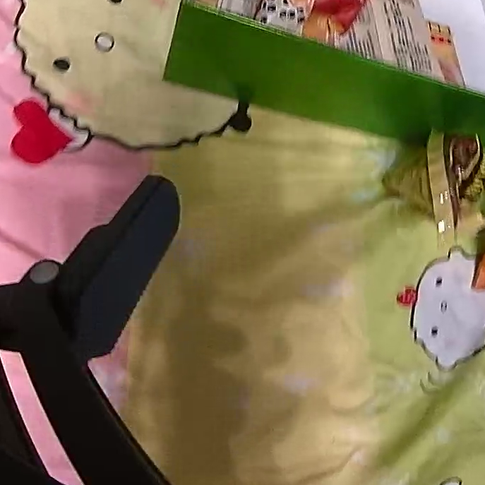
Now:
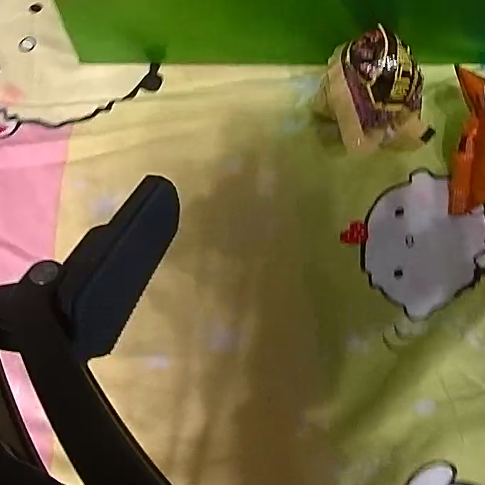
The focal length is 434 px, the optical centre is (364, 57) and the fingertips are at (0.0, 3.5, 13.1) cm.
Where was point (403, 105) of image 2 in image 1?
[468, 200]
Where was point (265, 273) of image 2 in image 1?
[337, 322]
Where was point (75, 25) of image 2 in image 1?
[181, 50]
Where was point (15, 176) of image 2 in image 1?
[87, 200]
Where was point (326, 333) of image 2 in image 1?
[379, 375]
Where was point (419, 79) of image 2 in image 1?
out of view
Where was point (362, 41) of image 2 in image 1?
[462, 147]
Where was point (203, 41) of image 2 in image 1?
[295, 92]
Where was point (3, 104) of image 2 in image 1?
[73, 111]
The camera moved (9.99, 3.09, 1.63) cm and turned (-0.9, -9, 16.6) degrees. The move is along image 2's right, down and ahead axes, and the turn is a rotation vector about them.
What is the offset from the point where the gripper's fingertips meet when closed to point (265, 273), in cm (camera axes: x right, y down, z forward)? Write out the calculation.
In image 1: (337, 322)
Lens distortion: too large to triangulate
Depth ≈ 17.3 cm
Right of the camera ≈ -4.4 cm
Down from the camera ≈ 9.7 cm
Offset = (right, down, depth) − fingertips = (-4.4, 9.7, 17.3) − (0.0, 3.5, 13.1) = (-4.4, 6.2, 4.2) cm
Is that point where the fingertips would close? no
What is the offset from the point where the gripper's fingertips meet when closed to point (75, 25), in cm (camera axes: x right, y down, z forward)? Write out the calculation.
In image 1: (181, 50)
Lens distortion: too large to triangulate
Depth ≈ 19.1 cm
Right of the camera ≈ -15.2 cm
Down from the camera ≈ -1.6 cm
Offset = (right, down, depth) − fingertips = (-15.2, -1.6, 19.1) − (0.0, 3.5, 13.1) = (-15.2, -5.1, 6.0) cm
Is that point where the fingertips would close? no
